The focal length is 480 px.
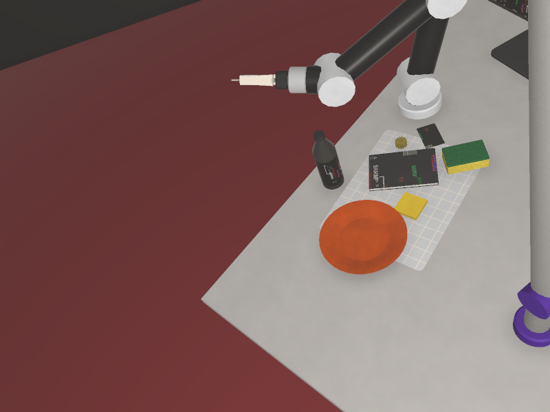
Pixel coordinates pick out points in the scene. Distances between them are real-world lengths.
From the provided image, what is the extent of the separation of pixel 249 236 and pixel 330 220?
88.5cm

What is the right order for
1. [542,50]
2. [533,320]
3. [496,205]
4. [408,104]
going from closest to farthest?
1. [542,50]
2. [533,320]
3. [496,205]
4. [408,104]

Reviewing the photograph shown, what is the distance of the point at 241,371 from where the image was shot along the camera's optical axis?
1778 mm

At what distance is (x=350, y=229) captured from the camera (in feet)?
4.191

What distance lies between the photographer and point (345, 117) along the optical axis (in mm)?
2399

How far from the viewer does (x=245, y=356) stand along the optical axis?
1808 mm

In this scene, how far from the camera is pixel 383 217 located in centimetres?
126.2

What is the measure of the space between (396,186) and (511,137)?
0.336 m

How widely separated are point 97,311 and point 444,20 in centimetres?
178.4

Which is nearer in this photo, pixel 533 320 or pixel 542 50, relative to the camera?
pixel 542 50

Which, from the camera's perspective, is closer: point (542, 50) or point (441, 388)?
point (542, 50)

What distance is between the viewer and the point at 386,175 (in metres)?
1.340

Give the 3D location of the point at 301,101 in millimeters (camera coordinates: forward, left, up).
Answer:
(2570, -141, 557)

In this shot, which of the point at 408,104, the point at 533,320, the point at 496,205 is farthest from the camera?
the point at 408,104

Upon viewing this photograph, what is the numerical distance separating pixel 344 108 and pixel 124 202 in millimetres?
1230

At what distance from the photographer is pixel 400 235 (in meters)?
1.210

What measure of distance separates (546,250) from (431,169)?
1.889ft

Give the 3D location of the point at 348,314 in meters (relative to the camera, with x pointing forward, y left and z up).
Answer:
(1.143, -0.175, -0.256)

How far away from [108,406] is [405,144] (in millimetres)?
1462

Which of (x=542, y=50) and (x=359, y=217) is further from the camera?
(x=359, y=217)

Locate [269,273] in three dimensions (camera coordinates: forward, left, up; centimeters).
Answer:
(127.4, 1.4, -17.9)

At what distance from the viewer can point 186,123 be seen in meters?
2.748

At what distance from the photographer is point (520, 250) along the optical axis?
111.2 cm
